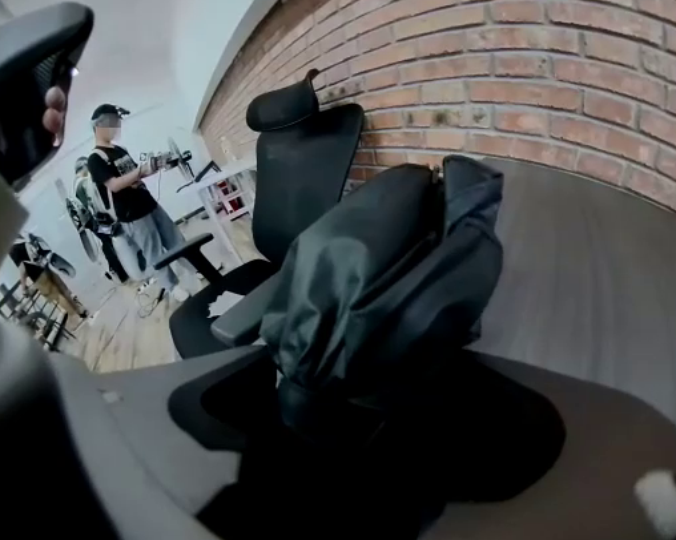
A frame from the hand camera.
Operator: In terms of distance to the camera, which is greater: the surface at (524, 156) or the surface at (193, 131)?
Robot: The surface at (193, 131)
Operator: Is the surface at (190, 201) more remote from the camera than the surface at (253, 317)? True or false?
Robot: True
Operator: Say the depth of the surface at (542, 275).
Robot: Roughly 13.7cm
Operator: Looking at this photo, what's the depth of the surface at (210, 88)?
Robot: Roughly 108.8cm
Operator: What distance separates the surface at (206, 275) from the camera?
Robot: Roughly 70.2cm
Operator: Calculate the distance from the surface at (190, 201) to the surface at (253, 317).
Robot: Roughly 375.7cm
